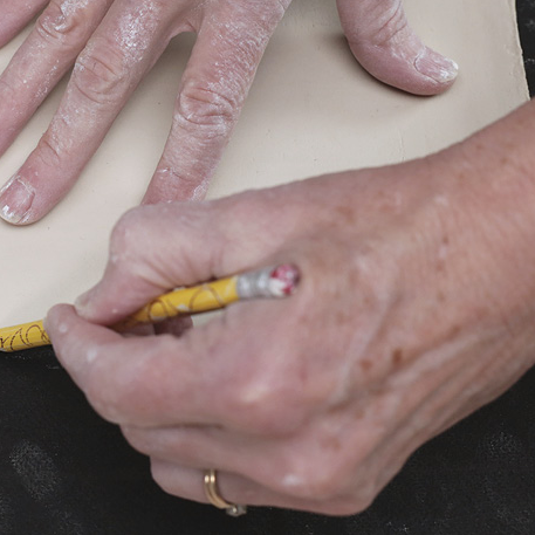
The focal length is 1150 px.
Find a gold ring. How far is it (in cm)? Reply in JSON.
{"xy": [219, 498], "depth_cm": 37.4}
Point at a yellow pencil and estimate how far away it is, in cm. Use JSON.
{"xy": [167, 304], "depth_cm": 36.9}
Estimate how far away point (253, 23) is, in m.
0.47
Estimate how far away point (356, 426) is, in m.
0.34
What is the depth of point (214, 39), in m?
0.47
